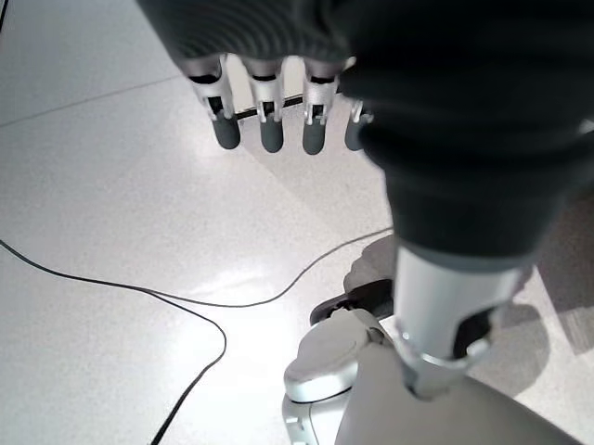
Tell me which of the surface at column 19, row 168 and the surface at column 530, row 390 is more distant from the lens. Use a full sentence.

Depth comparison of the surface at column 19, row 168 and the surface at column 530, row 390: the farther is the surface at column 19, row 168.

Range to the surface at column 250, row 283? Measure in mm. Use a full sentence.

The surface at column 250, row 283 appears at a camera distance of 611 mm.

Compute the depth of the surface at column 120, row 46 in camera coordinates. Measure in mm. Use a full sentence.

From the lens, the surface at column 120, row 46 is about 793 mm away.

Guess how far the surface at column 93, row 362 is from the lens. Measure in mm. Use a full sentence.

In camera coordinates, the surface at column 93, row 362 has a depth of 625 mm.

